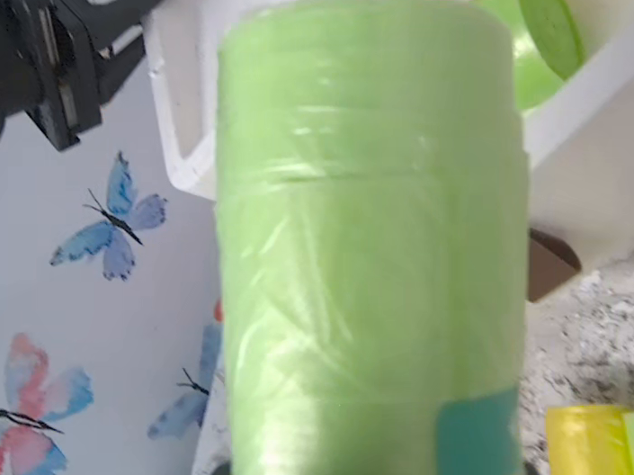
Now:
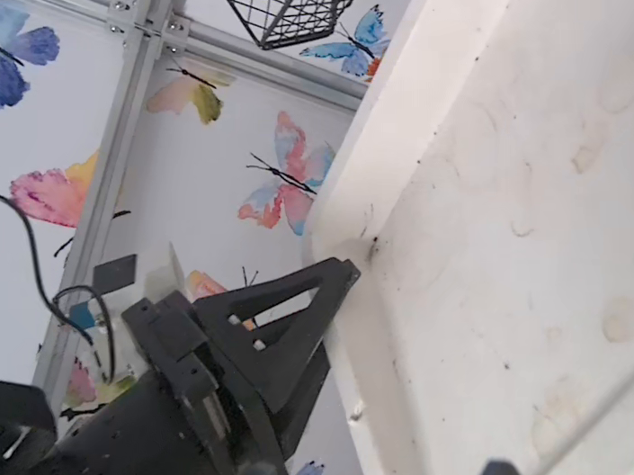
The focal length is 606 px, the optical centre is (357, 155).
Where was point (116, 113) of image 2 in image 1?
out of view
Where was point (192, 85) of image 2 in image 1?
out of view
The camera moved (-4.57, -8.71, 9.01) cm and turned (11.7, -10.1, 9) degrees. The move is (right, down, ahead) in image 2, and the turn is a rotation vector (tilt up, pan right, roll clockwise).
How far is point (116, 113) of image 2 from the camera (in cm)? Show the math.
Same point in image 1: out of view, so can't triangulate
Depth ≈ 64.6 cm
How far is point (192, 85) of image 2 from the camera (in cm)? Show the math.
Same point in image 1: out of view, so can't triangulate
Depth ≈ 72.3 cm
